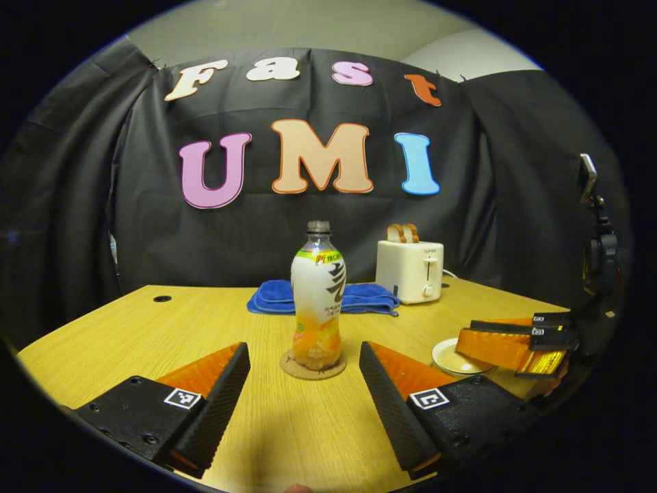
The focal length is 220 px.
What distance is the spot at [360, 159] from the camera at in inches? Roughly is fine.
29
What's the range from the camera to the spot at [266, 237] in inches? Roughly is fine.
28
For this image, determine the depth of the spot at [222, 294]. (in inches) Roughly is fine.
22
please estimate depth for the spot at [335, 319]
(in inches) Roughly is fine.
9
Quick sanity check: the spot at [444, 239] more than 20 inches out from the camera?
Yes.
what depth is the spot at [304, 216] at
(in inches) Roughly is fine.
29
